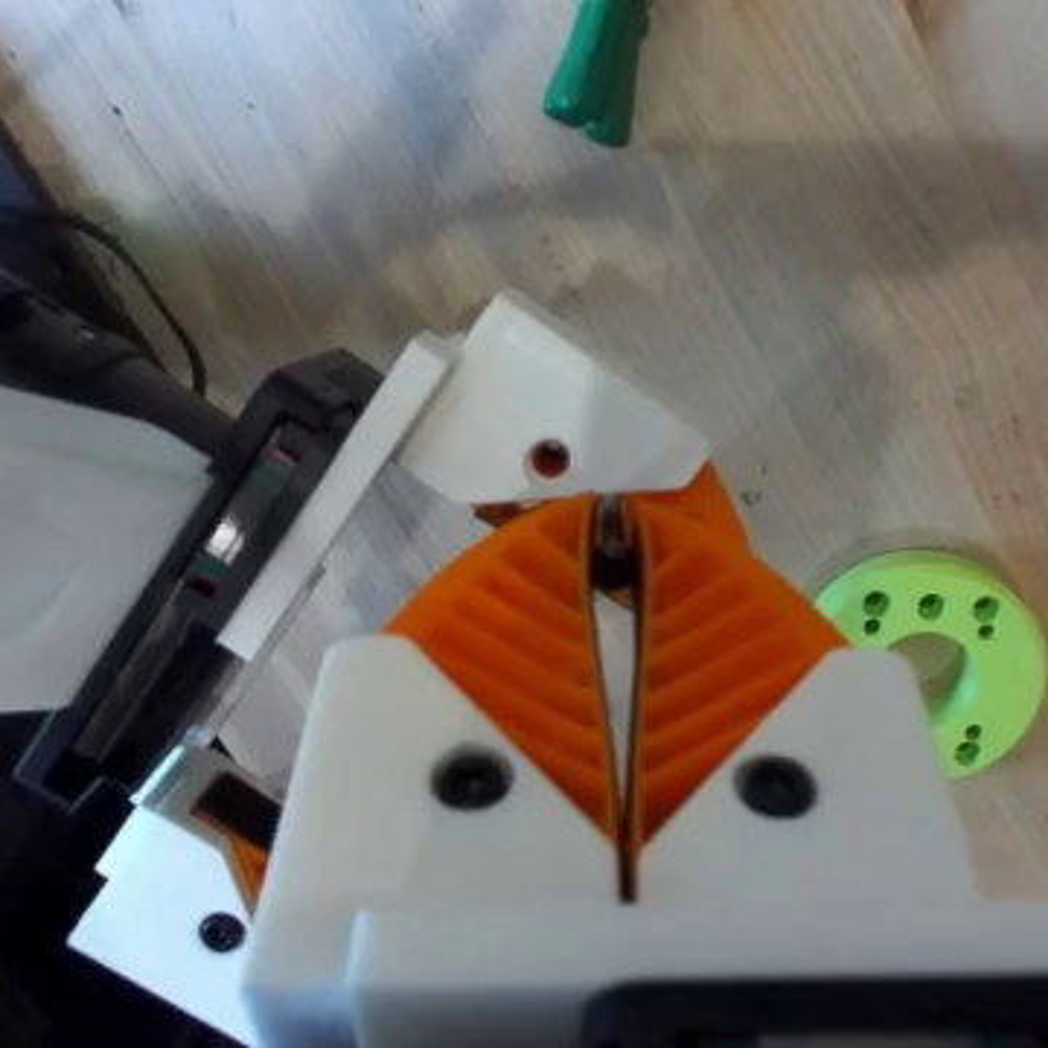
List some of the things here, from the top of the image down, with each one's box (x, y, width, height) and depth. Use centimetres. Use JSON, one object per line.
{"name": "green plastic object", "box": [544, 0, 105, 146], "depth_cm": 33.6}
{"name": "lime green ring", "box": [815, 550, 233, 227], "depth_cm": 39.0}

